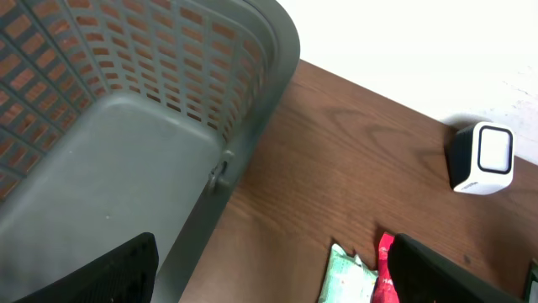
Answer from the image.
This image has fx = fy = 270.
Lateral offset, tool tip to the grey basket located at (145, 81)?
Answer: left by 0.192 metres
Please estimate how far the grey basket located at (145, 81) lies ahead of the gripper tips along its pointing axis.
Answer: 0.349 metres
